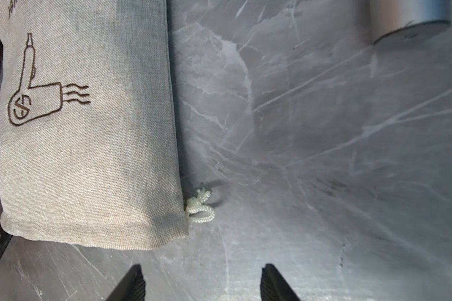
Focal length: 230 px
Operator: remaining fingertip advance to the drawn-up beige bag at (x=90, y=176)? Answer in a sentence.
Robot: In the gripper's forward direction, the gap from the tips to the drawn-up beige bag at (x=90, y=176) measures 0.061 m.
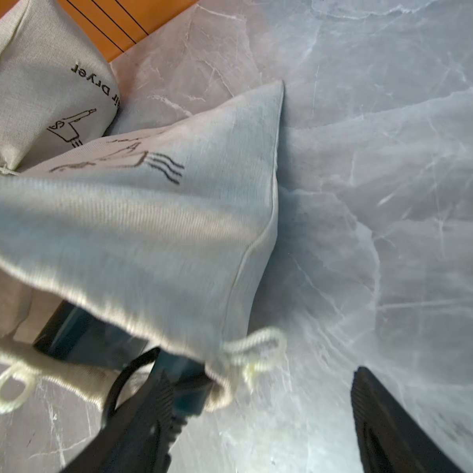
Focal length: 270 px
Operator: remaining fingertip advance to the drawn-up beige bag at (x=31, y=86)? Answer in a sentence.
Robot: In the gripper's forward direction, the gap from the tips to the drawn-up beige bag at (x=31, y=86) measures 0.277 m.
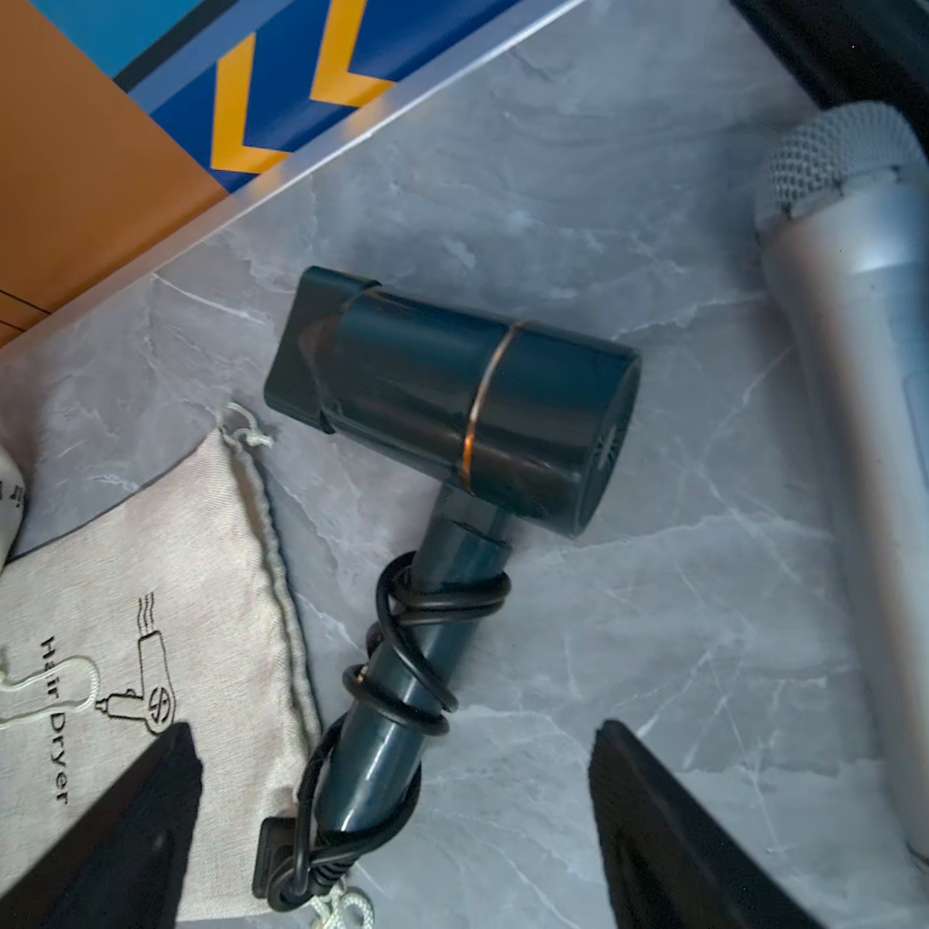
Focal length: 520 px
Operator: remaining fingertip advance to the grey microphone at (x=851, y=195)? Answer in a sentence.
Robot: In the gripper's forward direction, the gap from the tips to the grey microphone at (x=851, y=195) measures 0.111 m.
